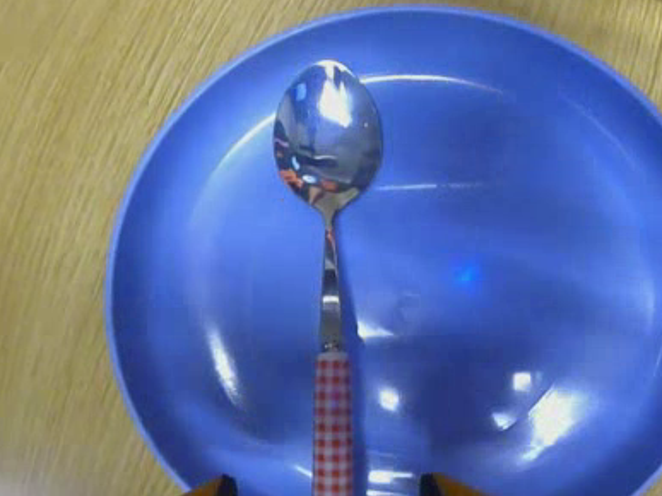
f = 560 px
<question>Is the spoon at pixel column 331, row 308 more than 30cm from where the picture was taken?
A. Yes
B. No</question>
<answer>B.</answer>
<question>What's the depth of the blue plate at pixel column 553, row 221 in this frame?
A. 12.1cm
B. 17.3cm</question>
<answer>B.</answer>
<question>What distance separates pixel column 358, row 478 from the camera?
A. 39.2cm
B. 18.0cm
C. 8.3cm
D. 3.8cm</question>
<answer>B.</answer>
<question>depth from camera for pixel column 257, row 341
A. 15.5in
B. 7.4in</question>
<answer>B.</answer>
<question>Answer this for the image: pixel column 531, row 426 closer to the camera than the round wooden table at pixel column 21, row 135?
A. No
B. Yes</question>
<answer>B.</answer>
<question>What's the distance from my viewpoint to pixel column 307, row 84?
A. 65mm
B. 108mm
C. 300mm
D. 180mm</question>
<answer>D.</answer>
